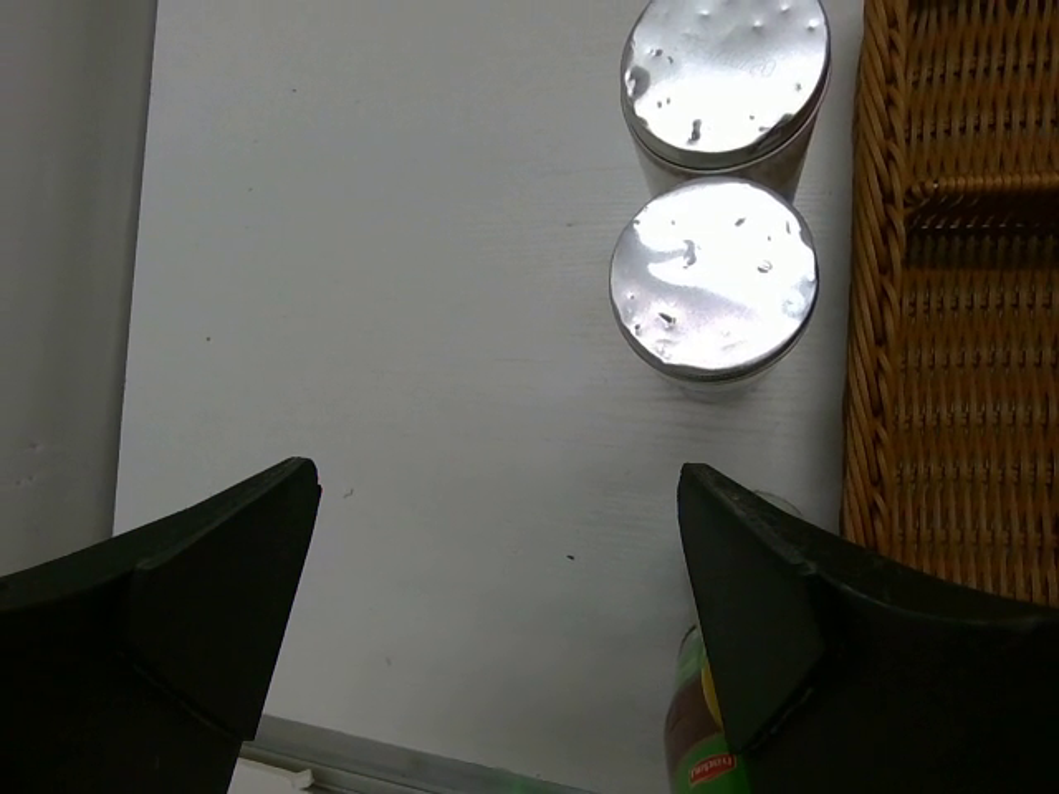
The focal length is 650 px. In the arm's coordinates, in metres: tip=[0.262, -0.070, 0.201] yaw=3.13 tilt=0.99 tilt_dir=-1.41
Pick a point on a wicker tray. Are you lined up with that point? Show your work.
Wicker tray: at (950, 495)
Going straight down, the gripper lands at: (607, 467)
Gap right in the picture ~ 0.153 m
Gap up in the picture ~ -0.012 m
Picture right, in the arm's axes = (cos(yaw), sin(yaw)) = (cos(3.13), sin(3.13)) = (-1.000, 0.012)
Picture up, in the arm's axes = (-sin(yaw), cos(yaw)) = (-0.012, -1.000)
Move = gap right * picture right + gap up * picture up = 0.153 * (-1.000, 0.012) + (-0.012) * (-0.012, -1.000) = (-0.153, 0.014) m
Target = tip + move = (0.262, -0.070) + (-0.153, 0.014) = (0.109, -0.056) m
Distance to move = sqrt((-0.153)**2 + 0.014**2) = 0.154 m
Lined up (within 0.02 m)? 0.154 >= 0.02, so no
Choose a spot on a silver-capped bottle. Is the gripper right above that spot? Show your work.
Silver-capped bottle: at (722, 75)
Going straight down, the gripper lands at: (607, 467)
Gap right in the picture ~ 0.055 m
Gap up in the picture ~ 0.112 m
Picture right, in the arm's axes = (cos(yaw), sin(yaw)) = (cos(3.13), sin(3.13)) = (-1.000, 0.012)
Picture up, in the arm's axes = (-sin(yaw), cos(yaw)) = (-0.012, -1.000)
Move = gap right * picture right + gap up * picture up = 0.055 * (-1.000, 0.012) + 0.112 * (-0.012, -1.000) = (-0.056, -0.111) m
Target = tip + move = (0.262, -0.070) + (-0.056, -0.111) = (0.206, -0.181) m
Distance to move = sqrt((-0.056)**2 + (-0.111)**2) = 0.124 m
Lined up (within 0.02 m)? 0.124 >= 0.02, so no
